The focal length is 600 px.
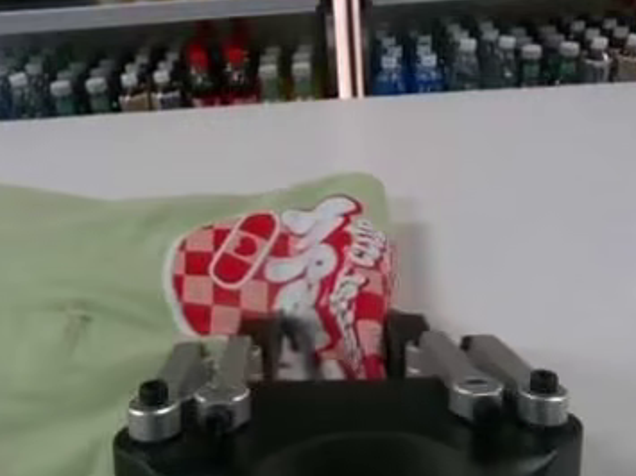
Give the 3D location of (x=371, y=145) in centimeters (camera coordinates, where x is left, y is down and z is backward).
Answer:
(-3.4, -5.8, -37.0)

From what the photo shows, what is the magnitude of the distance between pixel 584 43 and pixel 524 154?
1088mm

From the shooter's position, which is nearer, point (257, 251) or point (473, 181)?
point (257, 251)

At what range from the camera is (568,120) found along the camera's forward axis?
1.237 feet

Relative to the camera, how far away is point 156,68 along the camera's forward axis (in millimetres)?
1336

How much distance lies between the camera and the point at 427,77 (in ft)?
4.058

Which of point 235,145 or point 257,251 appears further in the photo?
point 235,145

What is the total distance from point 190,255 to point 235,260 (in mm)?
21

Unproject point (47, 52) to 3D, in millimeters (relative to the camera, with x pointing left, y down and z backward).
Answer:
(625, -430, -1406)

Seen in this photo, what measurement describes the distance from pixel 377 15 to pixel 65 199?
3.969 ft

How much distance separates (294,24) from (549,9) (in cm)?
61.3

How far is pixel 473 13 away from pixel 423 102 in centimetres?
111.5

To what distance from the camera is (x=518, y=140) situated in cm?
35.9

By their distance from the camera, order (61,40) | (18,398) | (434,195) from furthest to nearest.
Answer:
(61,40), (434,195), (18,398)

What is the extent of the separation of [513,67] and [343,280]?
113.7cm

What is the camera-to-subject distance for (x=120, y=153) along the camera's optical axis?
0.390 meters

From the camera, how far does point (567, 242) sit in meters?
0.269

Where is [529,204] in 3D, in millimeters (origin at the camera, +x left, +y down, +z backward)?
(-108, -17, -298)

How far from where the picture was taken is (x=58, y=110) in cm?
131.4

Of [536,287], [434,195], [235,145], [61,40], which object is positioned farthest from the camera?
[61,40]

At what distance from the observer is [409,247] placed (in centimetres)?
27.9

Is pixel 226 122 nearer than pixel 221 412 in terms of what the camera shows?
No

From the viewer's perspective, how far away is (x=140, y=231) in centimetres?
29.4
